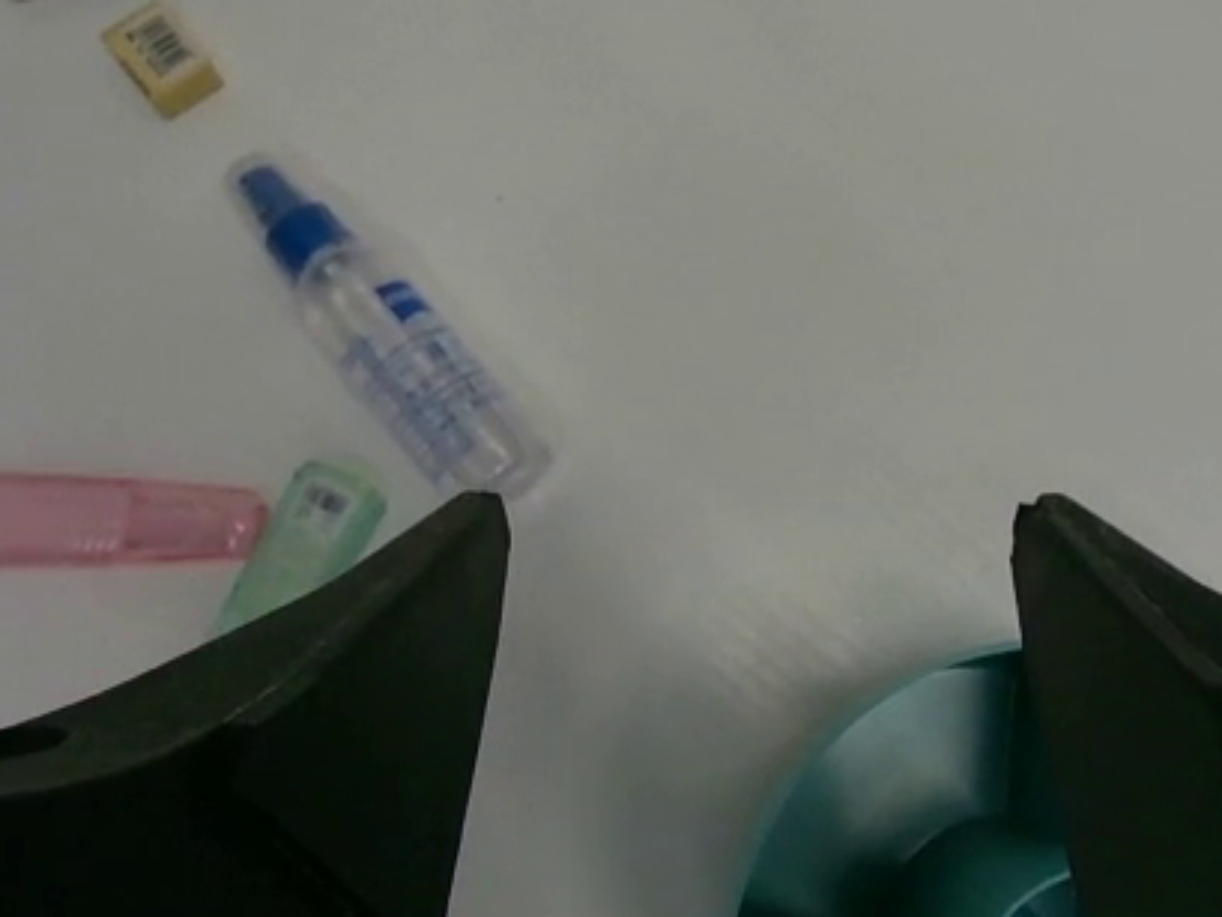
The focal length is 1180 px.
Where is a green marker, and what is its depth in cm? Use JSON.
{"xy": [330, 512], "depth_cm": 33.7}
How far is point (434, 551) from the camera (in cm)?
12.0
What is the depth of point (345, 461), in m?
0.352
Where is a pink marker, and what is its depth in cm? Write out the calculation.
Pixel: (13, 515)
Endpoints: (112, 479), (112, 563)
Span in pixels = 563 - 479 = 84 px
Actual span ~ 2.4 cm
Distance from the camera = focal length * actual span / span in pixels = 1180 * 2.4 / 84 = 33.7 cm
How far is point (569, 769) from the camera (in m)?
0.329
